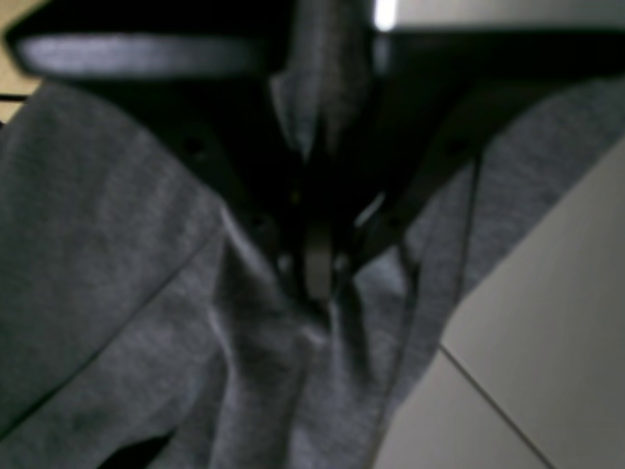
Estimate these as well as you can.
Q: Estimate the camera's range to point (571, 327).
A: About 10.7 centimeters.
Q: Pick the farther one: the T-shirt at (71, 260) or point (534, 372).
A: The T-shirt at (71, 260).
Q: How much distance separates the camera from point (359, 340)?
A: About 11.7 centimeters.
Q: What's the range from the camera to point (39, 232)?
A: About 15.1 centimeters.
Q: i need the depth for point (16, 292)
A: About 15.2 centimeters.
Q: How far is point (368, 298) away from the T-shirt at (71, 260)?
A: About 12.4 centimeters.
